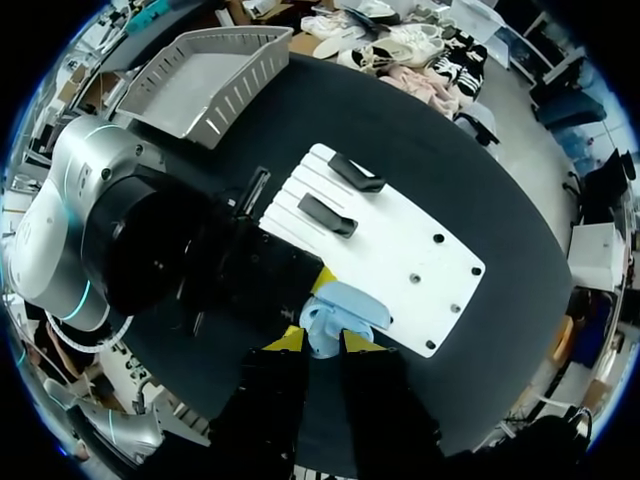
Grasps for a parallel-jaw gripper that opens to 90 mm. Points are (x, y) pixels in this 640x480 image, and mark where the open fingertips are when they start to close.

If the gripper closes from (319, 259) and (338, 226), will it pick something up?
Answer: No

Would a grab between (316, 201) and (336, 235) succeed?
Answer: No

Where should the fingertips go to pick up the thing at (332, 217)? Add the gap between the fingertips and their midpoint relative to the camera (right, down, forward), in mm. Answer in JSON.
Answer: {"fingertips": [[316, 233], [337, 203]], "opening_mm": 43, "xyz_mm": [3, -38, 242]}

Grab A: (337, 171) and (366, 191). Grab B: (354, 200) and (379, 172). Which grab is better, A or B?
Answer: B

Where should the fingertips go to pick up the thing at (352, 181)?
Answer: [[344, 191], [363, 165]]

